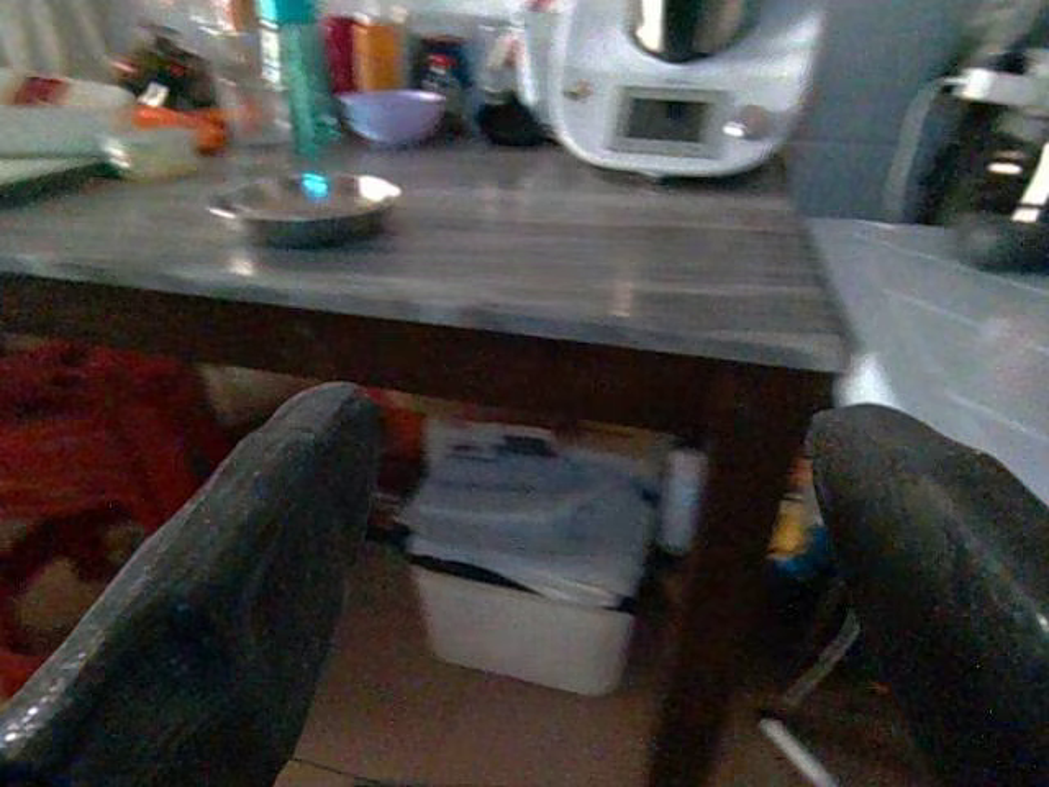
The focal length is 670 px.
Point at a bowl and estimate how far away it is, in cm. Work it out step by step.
Location: (395, 118)
Edge pixels: (346, 118), (440, 118)
Size in the image = 440 - 346 = 94 px
Physical size: about 12.2 cm
Distance = focal length * physical size / size in the image = 670 * 12.2 / 94 = 87.0 cm
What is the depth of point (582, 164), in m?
0.82
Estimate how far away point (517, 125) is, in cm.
92.2
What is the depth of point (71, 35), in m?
1.11
